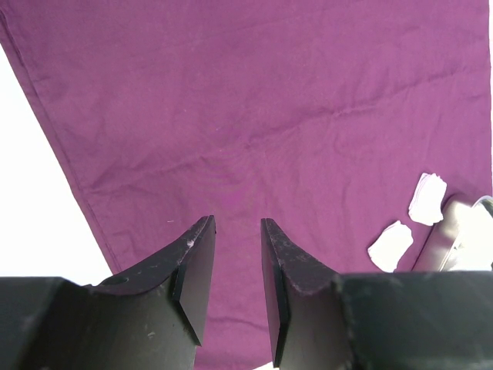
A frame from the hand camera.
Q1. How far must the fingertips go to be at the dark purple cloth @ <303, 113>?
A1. 10.0 inches

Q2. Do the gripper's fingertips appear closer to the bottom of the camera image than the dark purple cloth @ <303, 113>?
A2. yes

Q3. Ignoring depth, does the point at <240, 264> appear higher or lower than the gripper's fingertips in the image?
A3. lower

